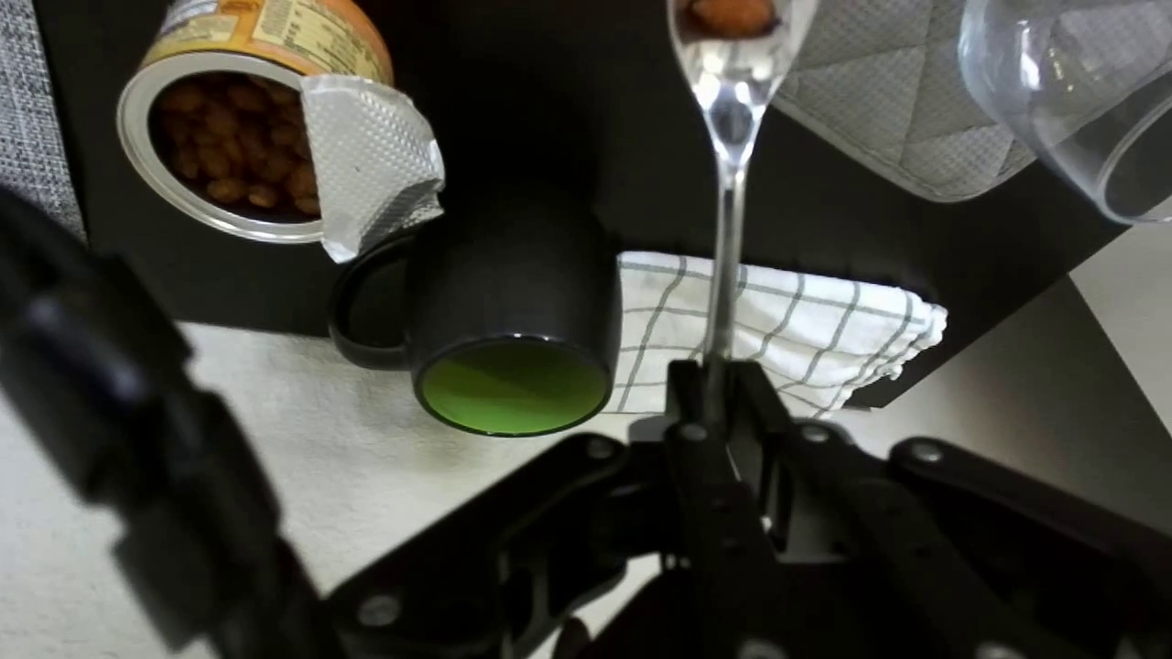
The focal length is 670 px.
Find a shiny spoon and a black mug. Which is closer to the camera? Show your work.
Shiny spoon: at (727, 210), depth ≈ 16.0 cm
Black mug: at (516, 264), depth ≈ 28.0 cm
Comparison: 16.0 < 28.0
Answer: shiny spoon
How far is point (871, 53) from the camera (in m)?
0.286
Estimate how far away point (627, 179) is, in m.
0.346
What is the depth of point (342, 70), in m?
0.235
